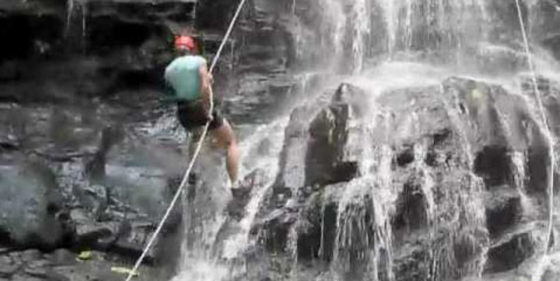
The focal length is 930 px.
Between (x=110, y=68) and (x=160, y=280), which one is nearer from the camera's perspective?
(x=160, y=280)

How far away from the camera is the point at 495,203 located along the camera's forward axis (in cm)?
998

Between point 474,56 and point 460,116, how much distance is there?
3308 millimetres

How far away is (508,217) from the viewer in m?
9.95

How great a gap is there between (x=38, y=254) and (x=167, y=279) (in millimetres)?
1529

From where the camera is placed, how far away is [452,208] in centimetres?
986

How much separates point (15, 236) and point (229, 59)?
4.64 meters

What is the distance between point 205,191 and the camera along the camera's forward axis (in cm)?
1093

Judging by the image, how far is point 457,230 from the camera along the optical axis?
9.73m

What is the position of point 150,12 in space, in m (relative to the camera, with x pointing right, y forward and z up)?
(-1.93, 13.85, 1.91)

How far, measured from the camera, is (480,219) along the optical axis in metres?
9.80

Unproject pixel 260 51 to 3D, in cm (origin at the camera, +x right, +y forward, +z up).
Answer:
(-30, 1405, 135)

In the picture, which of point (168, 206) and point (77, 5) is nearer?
point (168, 206)

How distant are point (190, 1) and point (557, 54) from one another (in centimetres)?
558

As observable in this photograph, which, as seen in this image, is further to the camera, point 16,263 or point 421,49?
point 421,49

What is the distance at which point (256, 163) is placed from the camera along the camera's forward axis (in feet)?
37.3

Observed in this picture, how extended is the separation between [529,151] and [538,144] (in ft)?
0.73

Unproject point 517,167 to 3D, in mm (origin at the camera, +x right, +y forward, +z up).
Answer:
(2632, 10289, -298)

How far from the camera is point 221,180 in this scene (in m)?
11.0

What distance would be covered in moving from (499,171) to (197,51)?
3921 mm

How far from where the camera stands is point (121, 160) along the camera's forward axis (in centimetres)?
1194
